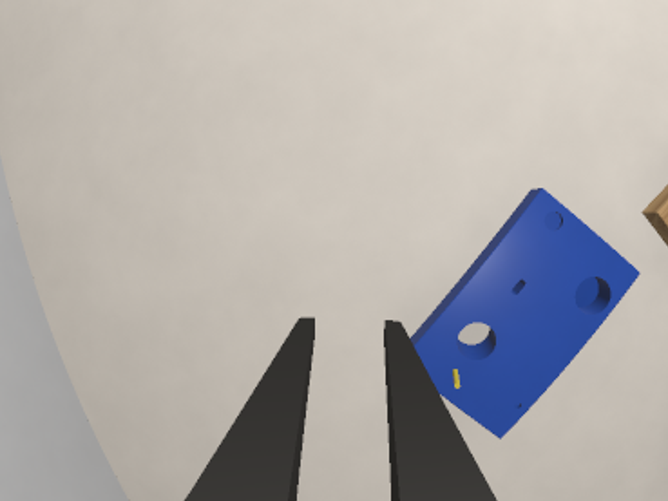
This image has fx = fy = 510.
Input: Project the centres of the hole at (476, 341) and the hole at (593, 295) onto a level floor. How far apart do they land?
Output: About 9.6 centimetres
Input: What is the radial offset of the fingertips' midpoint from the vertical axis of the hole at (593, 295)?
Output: About 15.2 centimetres
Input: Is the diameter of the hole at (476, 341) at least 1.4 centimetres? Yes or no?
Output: Yes
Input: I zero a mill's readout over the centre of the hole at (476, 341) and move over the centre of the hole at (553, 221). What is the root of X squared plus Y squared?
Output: About 10.7 centimetres
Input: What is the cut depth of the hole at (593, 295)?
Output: About 3.0 centimetres
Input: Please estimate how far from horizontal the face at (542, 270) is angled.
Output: About 0°
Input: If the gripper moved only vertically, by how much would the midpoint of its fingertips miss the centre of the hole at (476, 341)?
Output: About 9.3 centimetres
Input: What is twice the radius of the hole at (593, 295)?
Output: About 3.0 centimetres
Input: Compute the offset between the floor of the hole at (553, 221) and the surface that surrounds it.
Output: About 0.6 centimetres
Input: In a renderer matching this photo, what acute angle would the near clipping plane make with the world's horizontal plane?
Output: About 12°
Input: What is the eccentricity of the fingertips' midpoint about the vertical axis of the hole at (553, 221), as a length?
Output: About 11.5 centimetres
